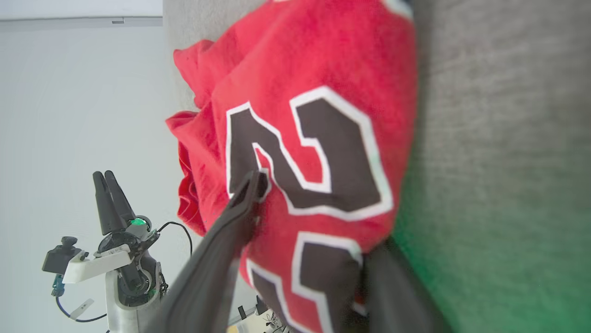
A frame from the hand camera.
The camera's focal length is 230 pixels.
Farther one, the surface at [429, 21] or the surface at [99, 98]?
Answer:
The surface at [99, 98].
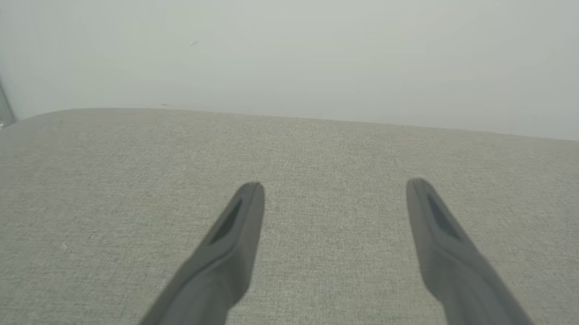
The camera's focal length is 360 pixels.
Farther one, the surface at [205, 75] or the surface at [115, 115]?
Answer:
The surface at [205, 75].
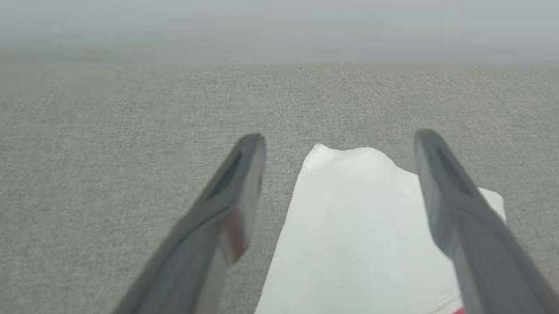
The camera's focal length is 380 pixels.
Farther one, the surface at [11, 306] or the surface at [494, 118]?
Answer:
The surface at [494, 118].
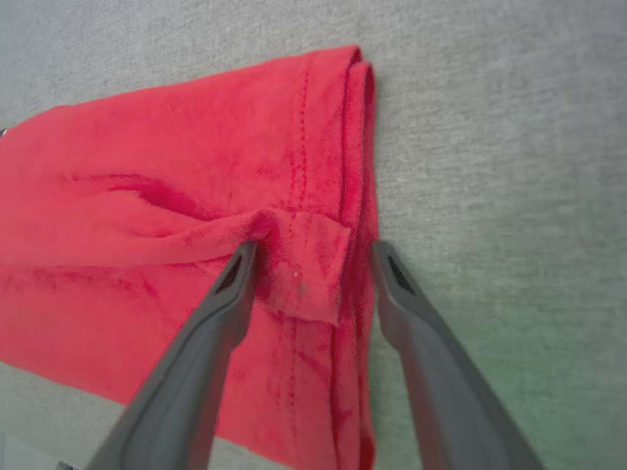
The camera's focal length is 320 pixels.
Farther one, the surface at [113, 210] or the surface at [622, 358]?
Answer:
The surface at [113, 210].
